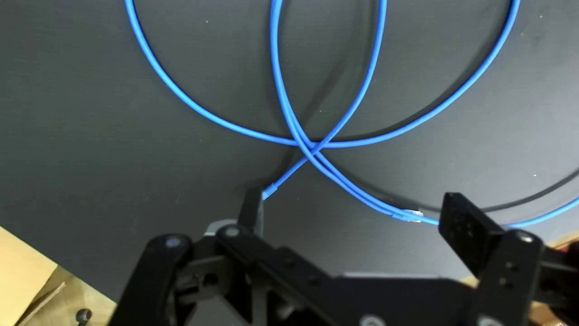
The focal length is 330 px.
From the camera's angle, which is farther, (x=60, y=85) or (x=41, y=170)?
(x=41, y=170)

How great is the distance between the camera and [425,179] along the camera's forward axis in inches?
15.13

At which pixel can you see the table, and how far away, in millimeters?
[136,190], 369 millimeters

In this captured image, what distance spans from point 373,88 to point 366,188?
4.72 inches

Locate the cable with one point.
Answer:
(313, 151)

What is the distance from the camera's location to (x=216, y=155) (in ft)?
1.15

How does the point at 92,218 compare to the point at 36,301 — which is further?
the point at 36,301

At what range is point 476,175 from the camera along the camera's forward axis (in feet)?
1.27

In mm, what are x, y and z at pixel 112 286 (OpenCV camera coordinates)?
(-241, 164, 448)

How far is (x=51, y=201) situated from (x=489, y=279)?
0.43m

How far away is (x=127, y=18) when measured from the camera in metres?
0.28

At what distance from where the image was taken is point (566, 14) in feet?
0.98

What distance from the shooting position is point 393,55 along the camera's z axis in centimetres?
30.8

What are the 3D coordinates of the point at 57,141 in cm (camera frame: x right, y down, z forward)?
(-23.6, -2.3, 33.4)

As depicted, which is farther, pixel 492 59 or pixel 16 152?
pixel 16 152

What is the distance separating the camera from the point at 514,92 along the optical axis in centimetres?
33.5

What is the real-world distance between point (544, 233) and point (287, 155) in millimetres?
368

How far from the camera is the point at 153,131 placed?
33.4cm

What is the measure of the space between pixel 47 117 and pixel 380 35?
32.1 cm
